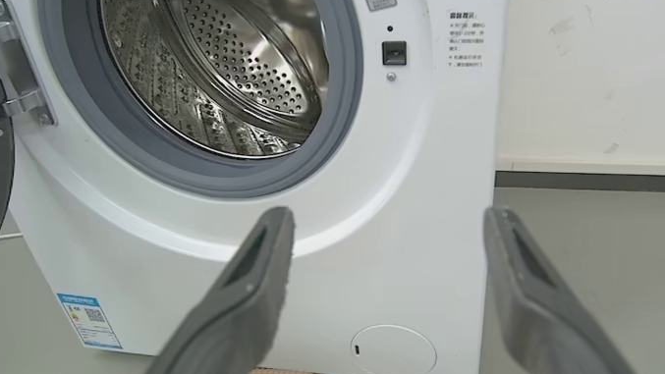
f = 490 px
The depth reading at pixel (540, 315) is 7.9 cm.
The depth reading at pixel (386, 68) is 46.1 cm.
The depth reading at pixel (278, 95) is 91.8 cm.
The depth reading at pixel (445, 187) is 48.7 cm.
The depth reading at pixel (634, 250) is 87.2 cm.
